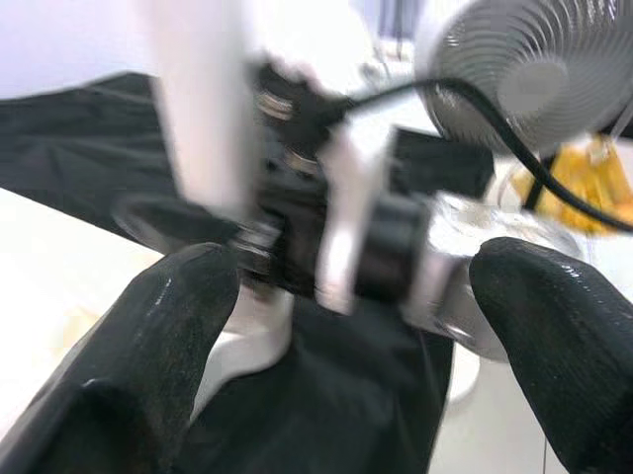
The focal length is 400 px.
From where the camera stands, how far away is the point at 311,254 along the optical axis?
0.489 feet

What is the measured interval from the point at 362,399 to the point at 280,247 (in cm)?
13.3

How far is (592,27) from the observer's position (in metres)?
0.385

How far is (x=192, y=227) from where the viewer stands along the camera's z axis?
0.154 metres

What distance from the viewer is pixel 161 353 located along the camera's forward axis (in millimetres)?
63

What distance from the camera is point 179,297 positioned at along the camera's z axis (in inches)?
2.79

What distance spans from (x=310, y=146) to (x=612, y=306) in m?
0.092

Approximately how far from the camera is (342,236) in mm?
144

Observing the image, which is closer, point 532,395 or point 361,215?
point 532,395

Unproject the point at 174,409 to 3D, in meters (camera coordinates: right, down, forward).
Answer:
(-0.025, 0.030, 0.066)

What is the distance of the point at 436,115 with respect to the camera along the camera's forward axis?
1.625 feet

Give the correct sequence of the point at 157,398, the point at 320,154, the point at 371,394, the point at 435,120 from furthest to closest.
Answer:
the point at 435,120, the point at 371,394, the point at 320,154, the point at 157,398

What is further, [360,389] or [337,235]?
[360,389]

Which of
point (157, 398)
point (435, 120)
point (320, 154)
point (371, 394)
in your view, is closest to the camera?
point (157, 398)

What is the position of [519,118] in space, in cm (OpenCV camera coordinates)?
(23.6, -13.7, 47.2)

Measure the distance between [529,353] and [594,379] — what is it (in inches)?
0.63

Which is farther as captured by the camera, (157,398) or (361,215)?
(361,215)

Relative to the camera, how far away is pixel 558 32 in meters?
0.398

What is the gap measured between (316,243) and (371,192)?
0.028m

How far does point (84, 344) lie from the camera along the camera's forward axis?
0.060 metres

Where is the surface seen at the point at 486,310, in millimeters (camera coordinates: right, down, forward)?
(39, 19, 95)

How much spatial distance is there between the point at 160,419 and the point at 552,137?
52.2cm

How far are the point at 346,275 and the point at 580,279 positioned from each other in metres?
0.086
